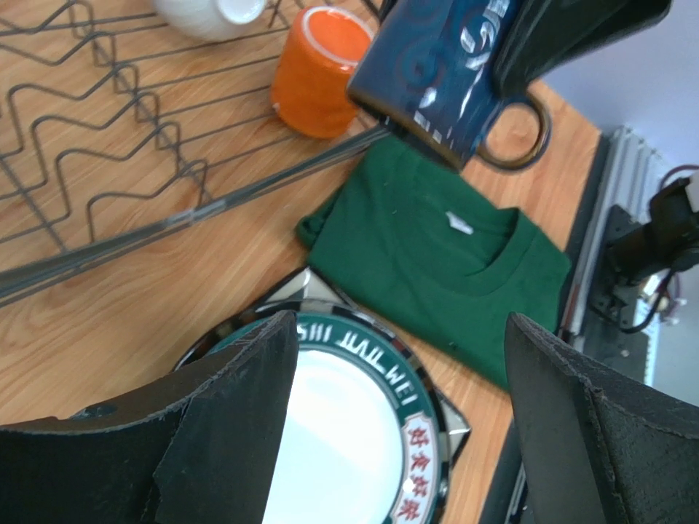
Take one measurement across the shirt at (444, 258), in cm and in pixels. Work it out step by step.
Real size ≈ 27.0 cm
Edge pixels: (334, 192), (556, 326)
Apparent size = √((556 − 334)² + (326 − 192)²) = 259 px
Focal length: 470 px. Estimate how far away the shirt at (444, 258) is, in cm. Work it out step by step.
Depth = focal length × real size / apparent size = 470 × 27.0 / 259 = 49.0 cm
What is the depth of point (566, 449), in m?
0.092
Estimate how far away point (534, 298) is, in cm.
50.9
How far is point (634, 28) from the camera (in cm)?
19.2
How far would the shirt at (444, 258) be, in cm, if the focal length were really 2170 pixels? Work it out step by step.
Depth = focal length × real size / apparent size = 2170 × 27.0 / 259 = 226.2 cm
